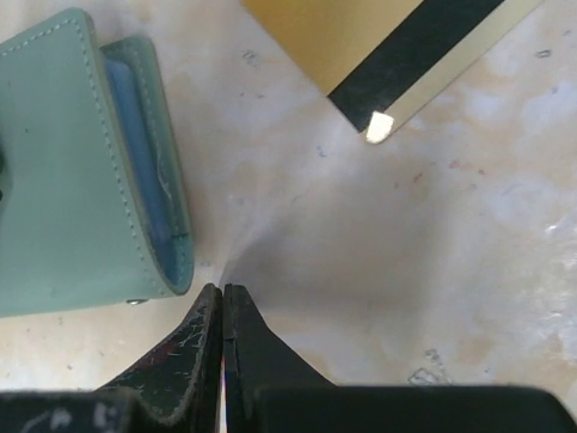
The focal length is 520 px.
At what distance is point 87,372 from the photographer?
0.176 metres

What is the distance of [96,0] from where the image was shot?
0.147 metres

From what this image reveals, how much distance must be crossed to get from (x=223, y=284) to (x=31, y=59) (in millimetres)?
82

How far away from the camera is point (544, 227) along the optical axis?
12.5 cm

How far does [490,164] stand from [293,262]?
0.056 metres

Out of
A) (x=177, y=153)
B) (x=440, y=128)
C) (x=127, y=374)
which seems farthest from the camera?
(x=177, y=153)

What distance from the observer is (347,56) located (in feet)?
0.425

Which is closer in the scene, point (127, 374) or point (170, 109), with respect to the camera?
point (127, 374)

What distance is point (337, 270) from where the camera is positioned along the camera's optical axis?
141 millimetres

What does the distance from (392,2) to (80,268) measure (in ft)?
0.346

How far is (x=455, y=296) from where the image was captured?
0.134 meters

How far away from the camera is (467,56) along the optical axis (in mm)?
122

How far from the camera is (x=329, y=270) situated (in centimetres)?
14.2

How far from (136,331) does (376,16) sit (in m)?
0.118

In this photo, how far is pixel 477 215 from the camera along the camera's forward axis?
5.06 inches

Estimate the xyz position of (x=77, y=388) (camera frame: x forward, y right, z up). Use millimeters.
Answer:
(185, -79, -64)

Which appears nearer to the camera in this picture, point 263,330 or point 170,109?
point 263,330

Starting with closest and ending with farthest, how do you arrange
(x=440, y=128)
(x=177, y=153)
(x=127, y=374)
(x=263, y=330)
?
(x=127, y=374) < (x=263, y=330) < (x=440, y=128) < (x=177, y=153)

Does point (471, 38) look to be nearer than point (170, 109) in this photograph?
Yes

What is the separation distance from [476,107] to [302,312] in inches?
2.73

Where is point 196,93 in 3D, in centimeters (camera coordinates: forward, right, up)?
(14.3, -2.6, 3.4)

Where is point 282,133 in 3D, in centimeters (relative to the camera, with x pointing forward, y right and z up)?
(13.8, -0.2, 2.2)

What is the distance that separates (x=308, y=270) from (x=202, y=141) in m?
0.047
